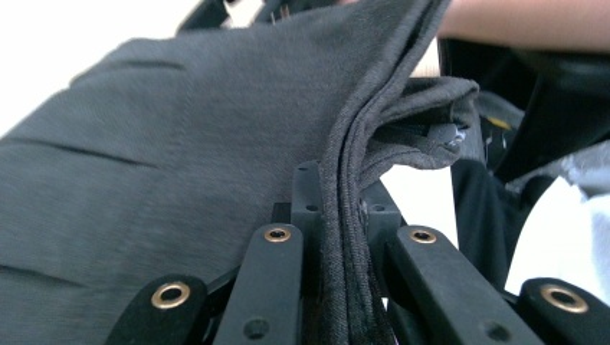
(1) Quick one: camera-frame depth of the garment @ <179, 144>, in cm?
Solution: 19
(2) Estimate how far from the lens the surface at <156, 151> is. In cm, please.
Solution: 19
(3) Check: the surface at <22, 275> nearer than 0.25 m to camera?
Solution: Yes
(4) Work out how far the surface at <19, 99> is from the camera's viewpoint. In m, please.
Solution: 0.21
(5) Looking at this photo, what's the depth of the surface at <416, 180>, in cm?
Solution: 23
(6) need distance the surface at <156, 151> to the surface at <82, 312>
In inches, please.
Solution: 4
